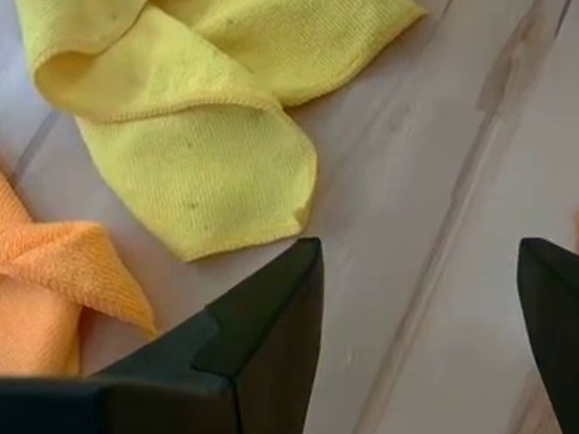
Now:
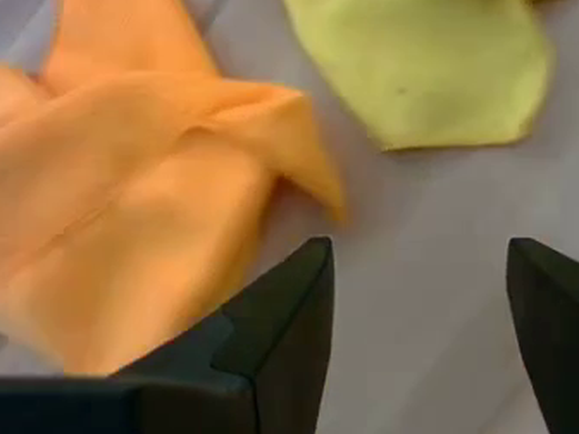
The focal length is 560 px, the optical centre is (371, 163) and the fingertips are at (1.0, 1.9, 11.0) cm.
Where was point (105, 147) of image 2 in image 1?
out of view
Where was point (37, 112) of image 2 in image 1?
out of view
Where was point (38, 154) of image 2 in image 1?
out of view
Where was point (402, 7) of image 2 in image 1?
[183, 132]
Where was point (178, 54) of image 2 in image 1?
out of view
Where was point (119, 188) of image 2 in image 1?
out of view
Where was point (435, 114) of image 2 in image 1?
[225, 221]
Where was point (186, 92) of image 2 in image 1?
out of view
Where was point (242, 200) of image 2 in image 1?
[50, 338]
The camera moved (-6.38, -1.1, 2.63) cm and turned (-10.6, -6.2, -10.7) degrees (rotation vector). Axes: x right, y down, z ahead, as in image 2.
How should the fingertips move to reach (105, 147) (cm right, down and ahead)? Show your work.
Same point in image 1: out of view, so can't triangulate
Depth: about 24.0 cm
Right of the camera = (x - centre x) * depth / focal length = (105 - 371) * 24.0 / 560 = -11.4 cm
Down from the camera = (y - centre y) * depth / focal length = (147 - 163) * 24.0 / 560 = -0.7 cm
Offset = (right, down, depth) - fingertips = (-11.4, -0.7, 24.0) - (1.0, 1.9, 11.0) = (-12.4, -2.6, 13.0) cm
Between the fingers? no
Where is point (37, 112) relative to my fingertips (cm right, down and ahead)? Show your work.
Same point in image 1: out of view, so can't triangulate
Depth: about 24.0 cm
Right of the camera: about -14.5 cm
Down from the camera: about -2.2 cm
Offset = (right, down, depth) - fingertips = (-14.5, -2.2, 24.0) - (1.0, 1.9, 11.0) = (-15.5, -4.1, 13.0) cm
Between the fingers? no
